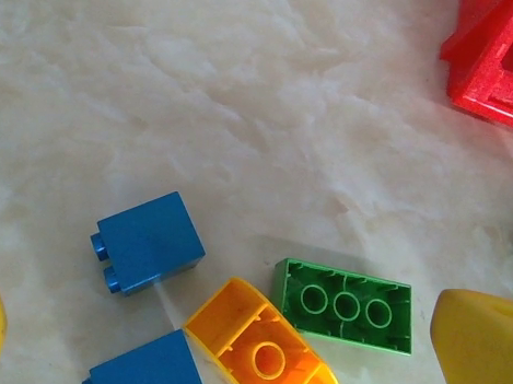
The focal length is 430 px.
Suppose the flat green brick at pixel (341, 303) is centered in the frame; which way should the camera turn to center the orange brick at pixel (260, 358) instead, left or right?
left
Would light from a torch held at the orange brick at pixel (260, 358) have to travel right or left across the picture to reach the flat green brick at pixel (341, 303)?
right
